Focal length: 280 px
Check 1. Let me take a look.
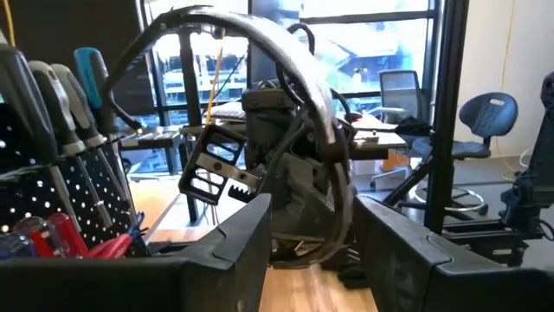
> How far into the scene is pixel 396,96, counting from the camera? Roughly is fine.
About 9 ft
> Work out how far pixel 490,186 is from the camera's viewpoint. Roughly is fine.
About 8 ft
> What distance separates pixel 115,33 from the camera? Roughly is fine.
About 10 ft
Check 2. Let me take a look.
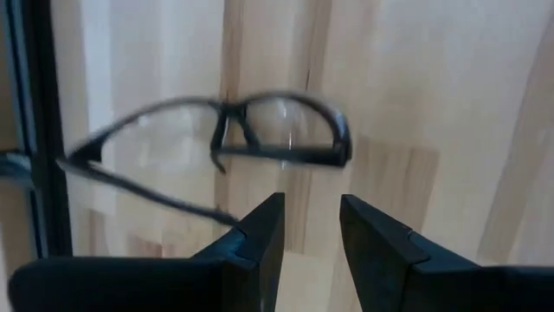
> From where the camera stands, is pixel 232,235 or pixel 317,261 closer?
Pixel 232,235
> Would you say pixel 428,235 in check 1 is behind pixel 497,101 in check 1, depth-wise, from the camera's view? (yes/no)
No
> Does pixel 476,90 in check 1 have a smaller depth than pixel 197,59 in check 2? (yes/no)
No
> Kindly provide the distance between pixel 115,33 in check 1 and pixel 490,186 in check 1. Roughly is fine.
About 13 ft
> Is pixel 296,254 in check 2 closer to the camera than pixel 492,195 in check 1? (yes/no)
Yes
